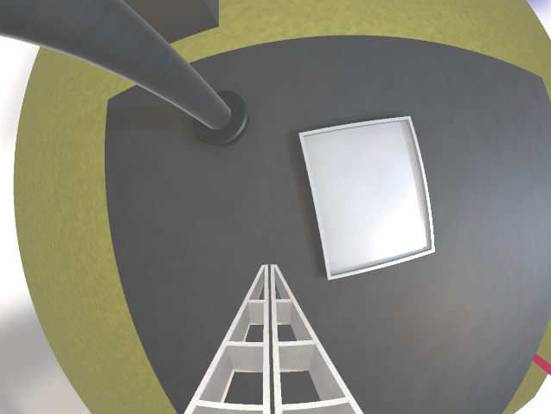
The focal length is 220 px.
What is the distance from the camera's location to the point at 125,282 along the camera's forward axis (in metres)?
0.364

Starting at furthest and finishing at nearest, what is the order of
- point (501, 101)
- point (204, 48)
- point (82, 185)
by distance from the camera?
point (82, 185) > point (204, 48) > point (501, 101)

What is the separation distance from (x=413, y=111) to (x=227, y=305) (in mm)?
443

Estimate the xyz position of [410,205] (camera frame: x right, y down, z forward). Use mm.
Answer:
(204, -2, 294)

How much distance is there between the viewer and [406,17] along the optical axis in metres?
1.084

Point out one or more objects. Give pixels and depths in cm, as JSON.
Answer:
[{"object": "tray", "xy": [368, 195], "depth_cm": 30.2}]

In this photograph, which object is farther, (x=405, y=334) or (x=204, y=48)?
(x=204, y=48)

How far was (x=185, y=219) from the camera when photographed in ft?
1.113

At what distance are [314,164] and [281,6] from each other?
1.704 m

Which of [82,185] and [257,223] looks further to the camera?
[82,185]

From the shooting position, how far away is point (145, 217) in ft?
1.146

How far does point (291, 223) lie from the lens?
32.0 centimetres

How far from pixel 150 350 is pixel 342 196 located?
505 millimetres

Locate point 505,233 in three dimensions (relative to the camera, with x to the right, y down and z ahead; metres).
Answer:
(0.459, 0.053, 0.270)

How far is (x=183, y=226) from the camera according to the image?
0.340 meters

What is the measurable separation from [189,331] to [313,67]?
51.0cm

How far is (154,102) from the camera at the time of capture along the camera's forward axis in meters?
0.339

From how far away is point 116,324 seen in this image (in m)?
1.493
